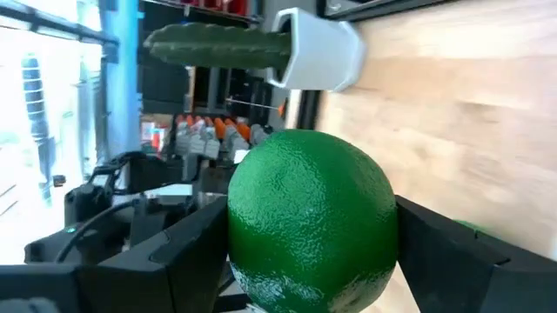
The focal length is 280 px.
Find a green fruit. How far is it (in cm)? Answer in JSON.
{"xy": [312, 207], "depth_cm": 7.9}
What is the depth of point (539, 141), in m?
0.252
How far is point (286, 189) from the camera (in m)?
0.082
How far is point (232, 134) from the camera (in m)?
3.103
